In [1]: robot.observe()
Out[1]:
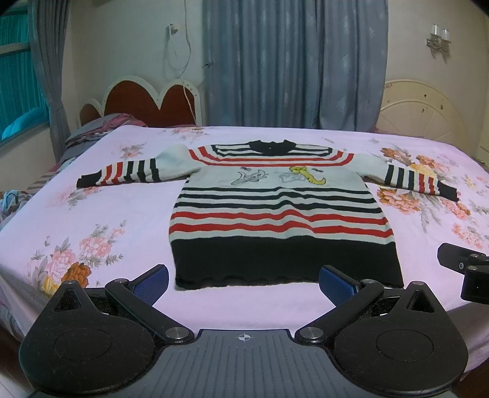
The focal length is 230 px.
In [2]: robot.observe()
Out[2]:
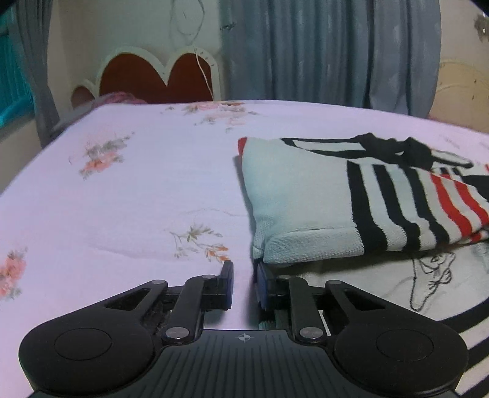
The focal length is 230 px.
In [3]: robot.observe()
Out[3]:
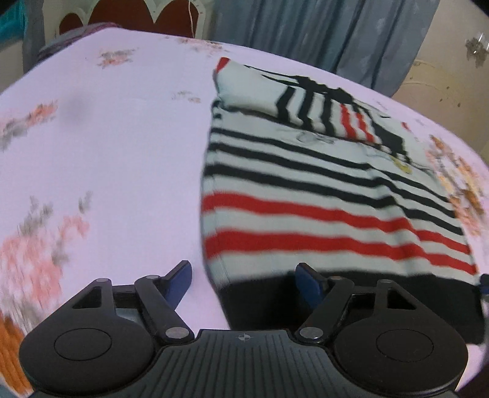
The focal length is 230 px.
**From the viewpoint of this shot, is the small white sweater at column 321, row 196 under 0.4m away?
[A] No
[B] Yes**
[B] Yes

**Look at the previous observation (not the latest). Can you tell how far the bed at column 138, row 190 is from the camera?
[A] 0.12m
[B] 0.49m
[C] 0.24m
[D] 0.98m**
[C] 0.24m

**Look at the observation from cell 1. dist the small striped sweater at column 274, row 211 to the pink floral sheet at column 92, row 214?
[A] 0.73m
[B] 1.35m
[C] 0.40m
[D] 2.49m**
[C] 0.40m

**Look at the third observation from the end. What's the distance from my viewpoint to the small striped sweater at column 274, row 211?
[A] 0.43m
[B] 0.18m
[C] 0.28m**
[A] 0.43m

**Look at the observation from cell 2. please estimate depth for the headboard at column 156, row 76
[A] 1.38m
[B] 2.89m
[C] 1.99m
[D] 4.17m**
[A] 1.38m

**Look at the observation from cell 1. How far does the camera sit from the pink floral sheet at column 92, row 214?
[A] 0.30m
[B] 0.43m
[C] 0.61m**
[B] 0.43m

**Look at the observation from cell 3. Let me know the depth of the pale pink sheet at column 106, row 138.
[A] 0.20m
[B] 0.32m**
[A] 0.20m

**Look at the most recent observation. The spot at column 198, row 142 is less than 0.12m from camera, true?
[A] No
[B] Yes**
[A] No

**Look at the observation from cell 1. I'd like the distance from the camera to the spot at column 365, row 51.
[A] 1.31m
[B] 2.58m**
[A] 1.31m

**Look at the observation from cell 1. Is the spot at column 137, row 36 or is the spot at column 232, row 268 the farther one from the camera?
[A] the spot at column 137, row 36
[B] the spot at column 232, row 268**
[A] the spot at column 137, row 36

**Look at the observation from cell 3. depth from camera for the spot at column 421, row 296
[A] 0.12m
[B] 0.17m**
[B] 0.17m

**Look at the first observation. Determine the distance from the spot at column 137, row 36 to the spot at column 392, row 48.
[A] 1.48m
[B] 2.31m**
[B] 2.31m

